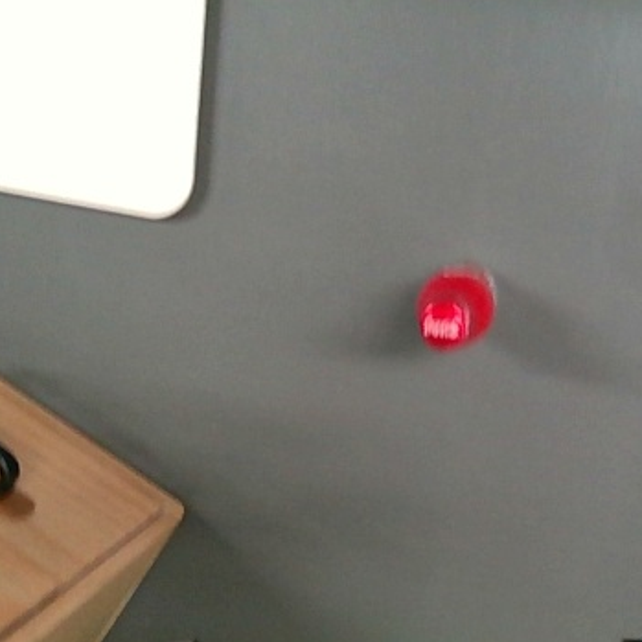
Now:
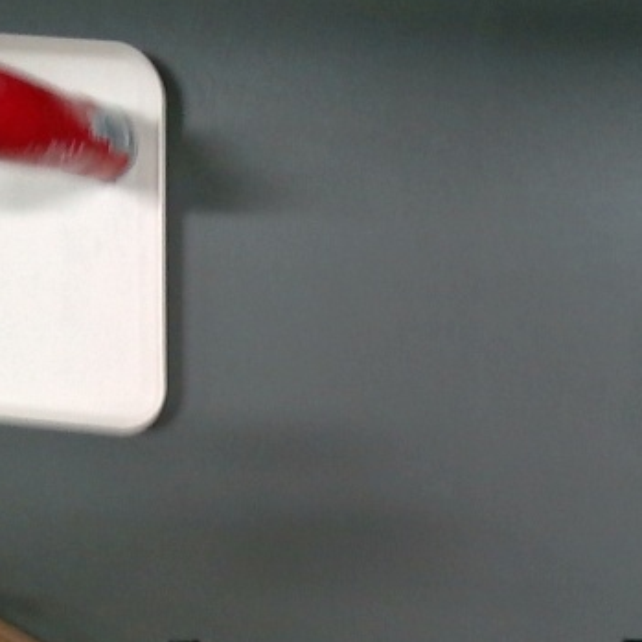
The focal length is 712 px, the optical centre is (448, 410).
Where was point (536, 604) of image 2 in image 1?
[512, 410]
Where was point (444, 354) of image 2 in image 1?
[451, 167]
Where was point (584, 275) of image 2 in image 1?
[584, 103]
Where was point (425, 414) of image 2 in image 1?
[429, 223]
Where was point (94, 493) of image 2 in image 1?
[119, 276]
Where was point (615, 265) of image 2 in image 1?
[613, 97]
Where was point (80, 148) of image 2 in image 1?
out of view
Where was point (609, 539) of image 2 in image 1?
[583, 354]
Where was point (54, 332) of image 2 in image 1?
[93, 116]
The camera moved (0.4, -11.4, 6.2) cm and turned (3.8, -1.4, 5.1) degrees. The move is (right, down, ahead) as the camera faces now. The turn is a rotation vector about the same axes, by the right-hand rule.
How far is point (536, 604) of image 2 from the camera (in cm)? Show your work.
In image 1: (512, 410)
Lens distortion: small
Corrected for the turn = (512, 410) rotated by (-3.8, 1.4, -5.1) degrees = (532, 451)
Shift in y = 451 - 604 = -153 px
Pixels from centre = 451 - 410 = 41 px
Depth = (focal length · move down - pixels from centre · move ahead) / shift = (712 · (-11.4) - 41 · 6.2) / (-153) = (-8116.8 - 254.2) / (-153) = -8371 / (-153) = 54.7 cm
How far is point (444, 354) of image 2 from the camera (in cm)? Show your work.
In image 1: (451, 167)
Lens distortion: small
Corrected for the turn = (451, 167) rotated by (-3.8, 1.4, -5.1) degrees = (449, 218)
Shift in y = 218 - 354 = -136 px
Pixels from centre = 218 - 410 = -192 px
Depth = (focal length · move down - pixels from centre · move ahead) / shift = (712 · (-11.4) - (-192) · 6.2) / (-136) = (-8116.8 - (-1190.4)) / (-136) = -6926.4 / (-136) = 50.9 cm
